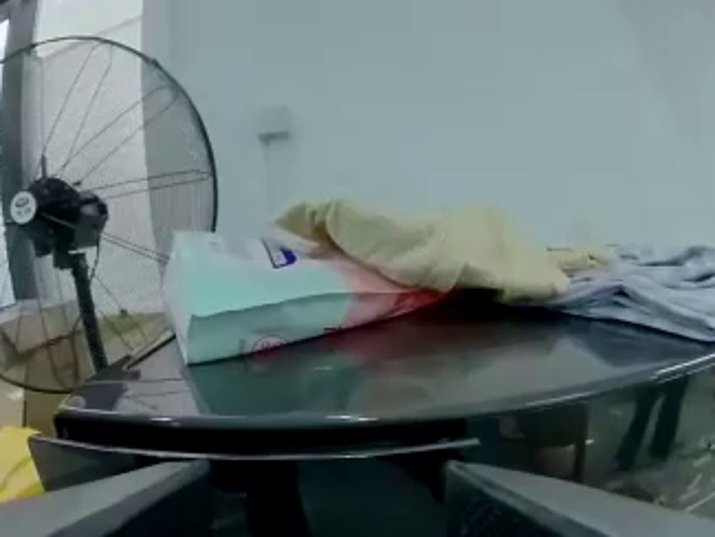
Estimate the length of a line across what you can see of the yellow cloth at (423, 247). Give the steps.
Physical size ≈ 4.7 cm
Edges: (419, 285), (428, 215)
Size in the image = √((428 - 419)² + (285 - 215)²) = 71 px
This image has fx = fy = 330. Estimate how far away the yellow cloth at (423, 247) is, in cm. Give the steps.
Distance = focal length × physical size / size in the image = 330 × 4.7 / 71 = 21.8 cm
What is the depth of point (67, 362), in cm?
93.0
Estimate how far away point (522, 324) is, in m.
0.197
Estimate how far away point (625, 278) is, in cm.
17.0
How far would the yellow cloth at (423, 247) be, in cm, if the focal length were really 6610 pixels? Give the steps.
Distance = focal length × physical size / size in the image = 6610 × 4.7 / 71 = 437.6 cm
